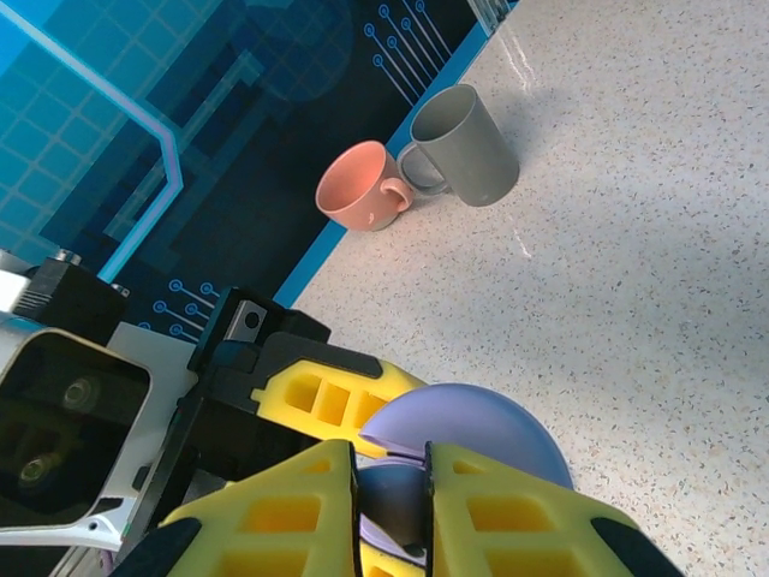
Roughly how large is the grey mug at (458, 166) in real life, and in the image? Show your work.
Real size: about 12.9 cm
Edges: (423, 107), (483, 206)
Size in pixels = sqrt((483 - 423)^2 + (206 - 107)^2) = 116 px
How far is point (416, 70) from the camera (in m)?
0.763
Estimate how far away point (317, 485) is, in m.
0.072
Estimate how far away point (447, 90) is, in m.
0.507
